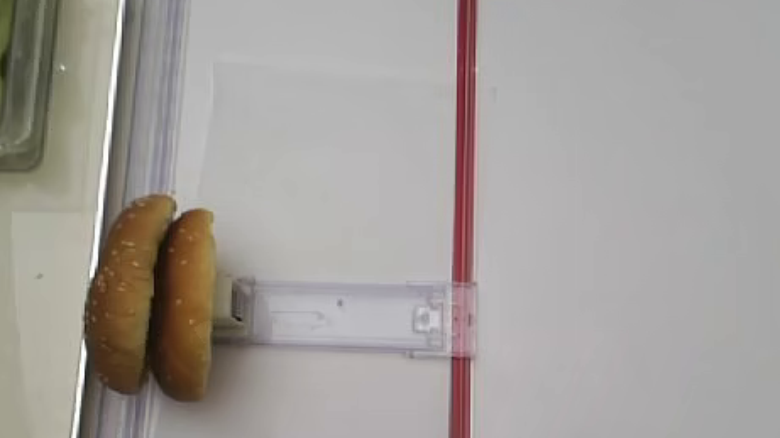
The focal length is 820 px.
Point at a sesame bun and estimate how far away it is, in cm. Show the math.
Position in the image: (120, 290)
Endpoints: (108, 385), (141, 198)
Apparent size = √((141 - 108)² + (385 - 198)²) = 190 px
Physical size ≈ 8.2 cm
Depth = focal length × physical size / apparent size = 820 × 8.2 / 190 = 35.4 cm
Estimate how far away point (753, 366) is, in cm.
41.3
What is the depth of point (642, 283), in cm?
42.4
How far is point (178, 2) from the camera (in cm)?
46.5
